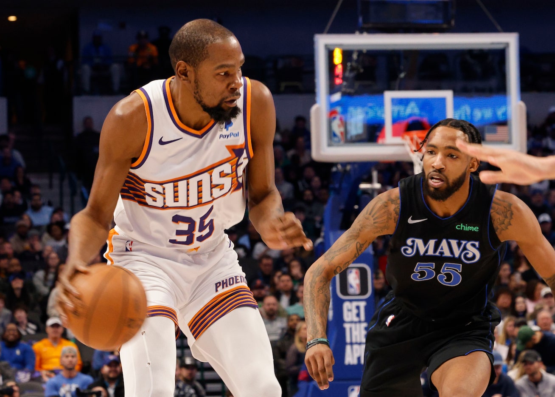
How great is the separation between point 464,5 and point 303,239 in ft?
95.1

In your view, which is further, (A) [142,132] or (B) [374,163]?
(B) [374,163]

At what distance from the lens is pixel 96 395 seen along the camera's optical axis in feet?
51.0

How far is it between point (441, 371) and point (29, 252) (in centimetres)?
1508

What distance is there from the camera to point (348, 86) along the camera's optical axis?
16.1m

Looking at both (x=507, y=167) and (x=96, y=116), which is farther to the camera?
(x=96, y=116)

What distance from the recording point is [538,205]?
80.0 feet

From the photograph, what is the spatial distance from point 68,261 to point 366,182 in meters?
18.3

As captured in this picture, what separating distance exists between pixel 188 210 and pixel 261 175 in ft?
1.50

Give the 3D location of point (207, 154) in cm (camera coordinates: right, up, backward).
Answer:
(-33, 21, -719)

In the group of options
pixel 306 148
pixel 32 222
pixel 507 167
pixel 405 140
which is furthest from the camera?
pixel 306 148

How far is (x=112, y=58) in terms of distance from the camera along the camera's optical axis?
100 feet

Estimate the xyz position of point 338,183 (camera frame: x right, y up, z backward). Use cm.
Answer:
(76, 19, -1920)

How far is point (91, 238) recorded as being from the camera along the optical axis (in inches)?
269

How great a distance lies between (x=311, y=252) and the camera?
22.9 m

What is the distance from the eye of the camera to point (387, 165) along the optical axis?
2686cm

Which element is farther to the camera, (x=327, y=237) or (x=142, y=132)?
(x=327, y=237)

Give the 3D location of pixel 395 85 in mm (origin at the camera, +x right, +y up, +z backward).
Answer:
(1259, 1200, -16297)

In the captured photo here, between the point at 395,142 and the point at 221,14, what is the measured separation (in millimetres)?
20320

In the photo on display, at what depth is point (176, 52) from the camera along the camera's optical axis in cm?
699

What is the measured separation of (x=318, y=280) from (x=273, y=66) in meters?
23.0

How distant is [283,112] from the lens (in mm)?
31641

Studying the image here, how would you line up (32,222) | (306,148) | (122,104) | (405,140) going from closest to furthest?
(122,104), (405,140), (32,222), (306,148)
